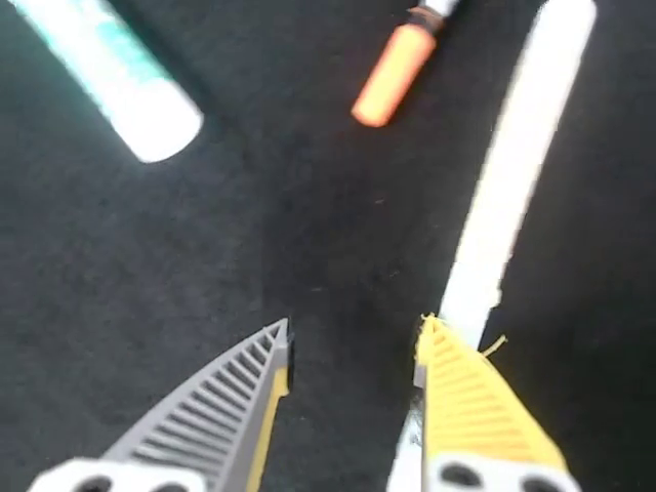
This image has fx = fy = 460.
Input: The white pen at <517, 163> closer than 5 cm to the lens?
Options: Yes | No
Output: No
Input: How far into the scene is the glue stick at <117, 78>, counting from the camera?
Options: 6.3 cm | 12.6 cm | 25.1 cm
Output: 12.6 cm
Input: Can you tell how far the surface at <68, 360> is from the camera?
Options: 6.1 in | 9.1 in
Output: 6.1 in
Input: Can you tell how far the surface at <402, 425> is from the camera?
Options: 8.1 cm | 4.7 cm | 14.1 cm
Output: 14.1 cm
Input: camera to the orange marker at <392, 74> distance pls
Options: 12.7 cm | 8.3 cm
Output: 12.7 cm
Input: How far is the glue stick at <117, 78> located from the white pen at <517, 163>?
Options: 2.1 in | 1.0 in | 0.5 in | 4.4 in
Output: 4.4 in
